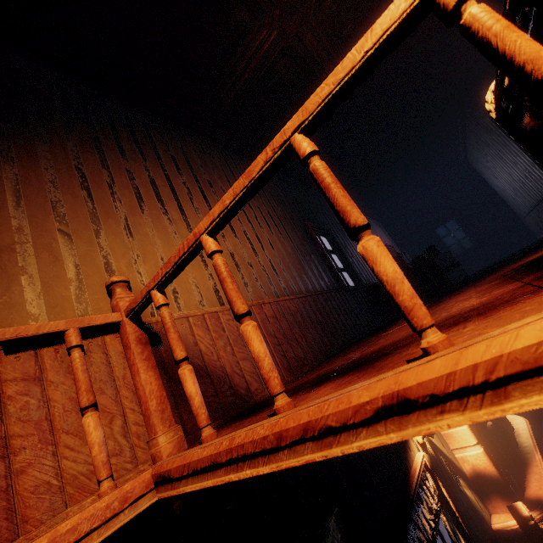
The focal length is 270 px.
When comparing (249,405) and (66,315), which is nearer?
(66,315)

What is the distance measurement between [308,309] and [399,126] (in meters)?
5.96

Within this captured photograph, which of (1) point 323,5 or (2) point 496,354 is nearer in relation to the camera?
(2) point 496,354

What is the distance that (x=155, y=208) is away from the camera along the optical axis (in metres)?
2.63

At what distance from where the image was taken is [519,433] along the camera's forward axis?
538 cm

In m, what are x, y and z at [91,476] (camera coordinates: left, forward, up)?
(0.84, 1.27, -0.96)

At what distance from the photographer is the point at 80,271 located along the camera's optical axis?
1.79 m

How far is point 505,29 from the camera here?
0.62m

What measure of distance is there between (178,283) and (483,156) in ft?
34.0

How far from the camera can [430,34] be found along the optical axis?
4.78m

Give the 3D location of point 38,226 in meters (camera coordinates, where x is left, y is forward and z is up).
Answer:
(1.51, 1.77, 0.29)

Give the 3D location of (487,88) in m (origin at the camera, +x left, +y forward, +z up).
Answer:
(-4.98, 6.26, 4.22)

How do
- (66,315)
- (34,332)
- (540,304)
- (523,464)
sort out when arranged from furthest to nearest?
(523,464), (66,315), (34,332), (540,304)

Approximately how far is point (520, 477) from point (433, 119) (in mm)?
7907

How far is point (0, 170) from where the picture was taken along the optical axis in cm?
179

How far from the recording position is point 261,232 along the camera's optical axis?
3869mm

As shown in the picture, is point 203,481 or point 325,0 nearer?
point 203,481

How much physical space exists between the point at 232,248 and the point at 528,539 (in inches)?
195

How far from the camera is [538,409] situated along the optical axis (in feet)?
20.0

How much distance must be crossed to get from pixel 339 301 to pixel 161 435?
3.36m

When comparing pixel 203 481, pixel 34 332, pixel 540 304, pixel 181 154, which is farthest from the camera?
pixel 181 154

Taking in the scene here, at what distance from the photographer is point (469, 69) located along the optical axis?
612 cm

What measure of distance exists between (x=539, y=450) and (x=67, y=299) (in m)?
7.37
